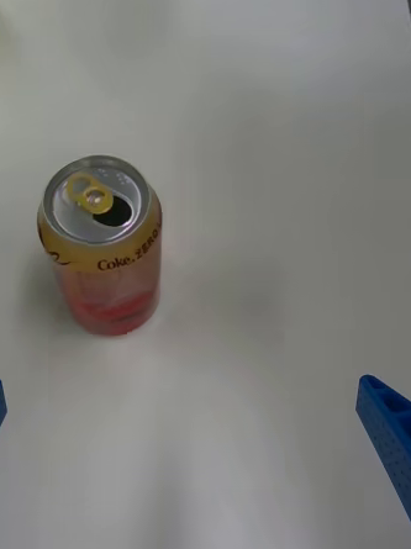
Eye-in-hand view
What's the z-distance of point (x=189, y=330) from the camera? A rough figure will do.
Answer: 13 inches
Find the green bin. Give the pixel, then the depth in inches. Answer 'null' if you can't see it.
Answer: null
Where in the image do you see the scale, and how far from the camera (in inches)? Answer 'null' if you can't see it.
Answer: null
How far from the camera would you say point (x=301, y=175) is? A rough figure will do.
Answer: 16 inches
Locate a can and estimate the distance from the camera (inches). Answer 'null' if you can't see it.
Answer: (x=101, y=262), 9 inches
